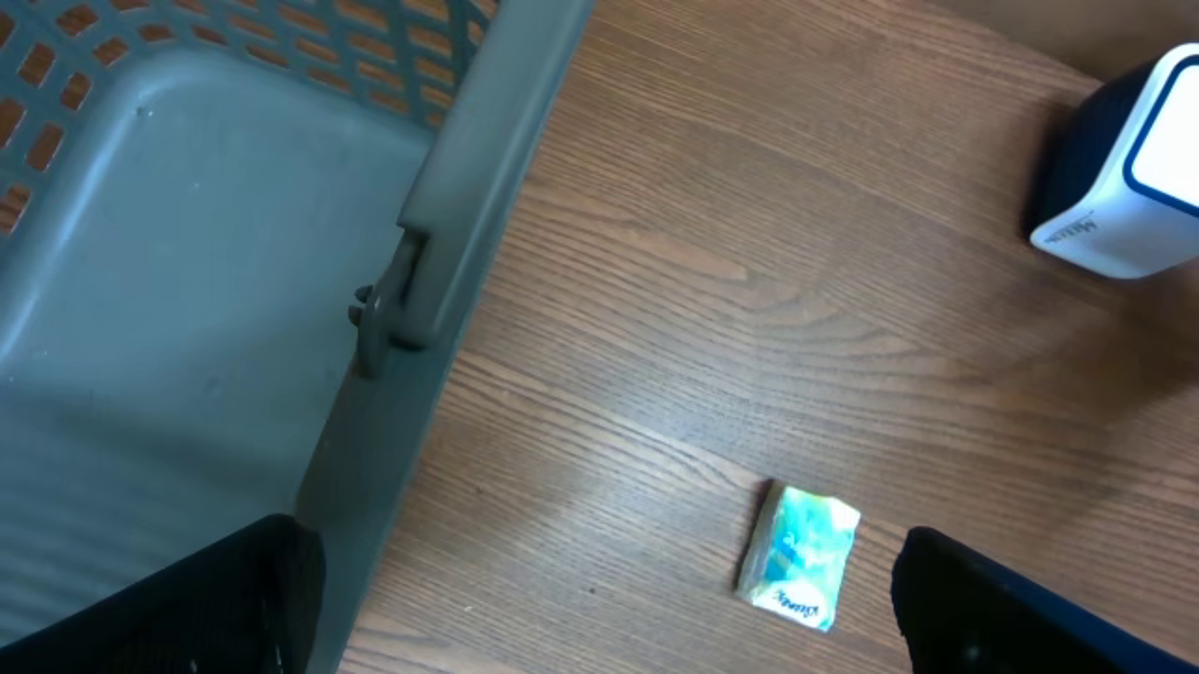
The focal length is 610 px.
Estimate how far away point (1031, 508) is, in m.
0.406
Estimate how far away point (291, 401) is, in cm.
36.0
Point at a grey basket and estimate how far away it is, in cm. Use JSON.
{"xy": [235, 130], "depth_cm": 37.8}
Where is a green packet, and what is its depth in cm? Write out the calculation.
Location: (800, 543)
Opposite edges: (782, 615), (816, 496)
Apparent size = sqrt((816 - 782)^2 + (615 - 496)^2) = 124 px
Real size ≈ 7.1 cm
Depth = focal length * real size / apparent size = 610 * 7.1 / 124 = 34.9 cm
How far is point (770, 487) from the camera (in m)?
0.388
